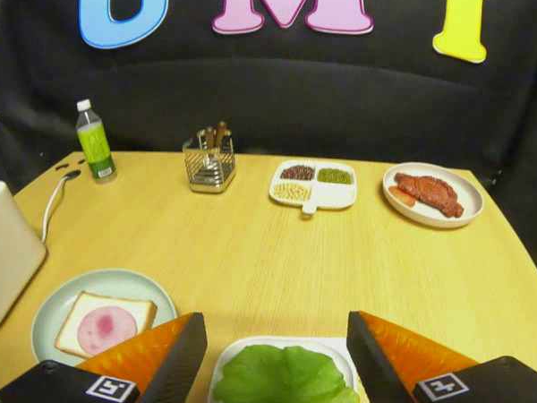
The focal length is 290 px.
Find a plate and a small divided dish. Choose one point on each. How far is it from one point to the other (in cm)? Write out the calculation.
Plate: at (423, 213), depth ≈ 43.0 cm
Small divided dish: at (308, 193), depth ≈ 51.5 cm
Gap across the image ≈ 18.3 cm
Depth gap = 51.5 − 43.0 = 8.5 cm
Distance = √(gap across the image² + depth gap²) = √(18.3² + 8.5²) = 20.2 cm
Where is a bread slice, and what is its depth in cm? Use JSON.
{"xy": [106, 319], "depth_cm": 26.8}
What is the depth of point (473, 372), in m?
0.06
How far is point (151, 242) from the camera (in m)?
0.43
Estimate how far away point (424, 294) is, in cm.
32.7
